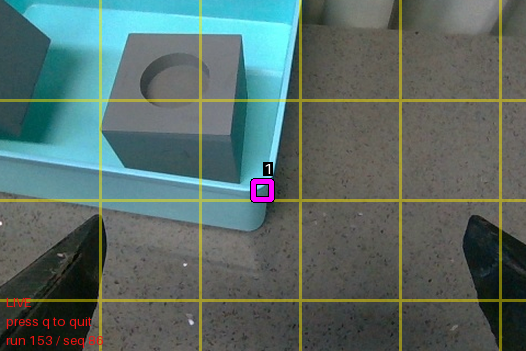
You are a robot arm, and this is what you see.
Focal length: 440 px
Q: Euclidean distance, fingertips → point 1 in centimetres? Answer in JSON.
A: {"estimate_cm": 14.7}
